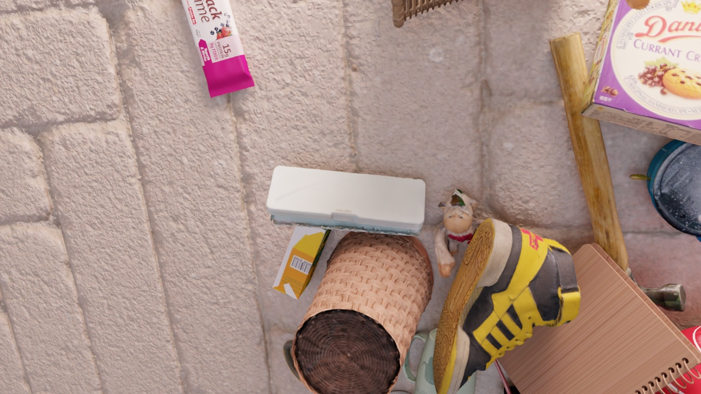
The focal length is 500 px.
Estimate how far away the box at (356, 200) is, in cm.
64.2
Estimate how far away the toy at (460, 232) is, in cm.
63.4
